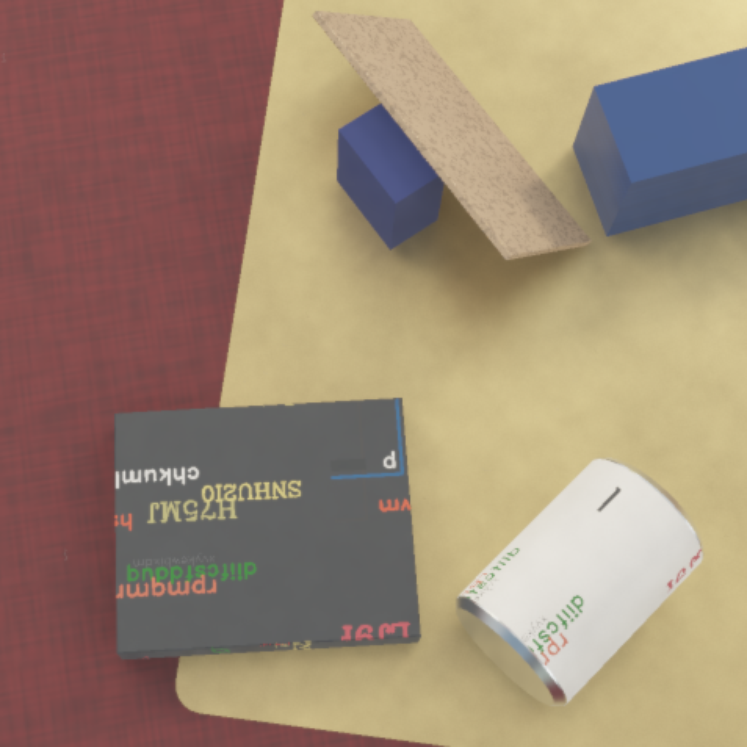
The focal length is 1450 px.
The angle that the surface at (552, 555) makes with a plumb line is 62°.
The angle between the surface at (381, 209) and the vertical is 0°.
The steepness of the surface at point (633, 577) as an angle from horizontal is 29°.
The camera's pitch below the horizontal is 71°.
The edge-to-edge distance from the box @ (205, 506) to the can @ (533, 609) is 1.9 centimeters.
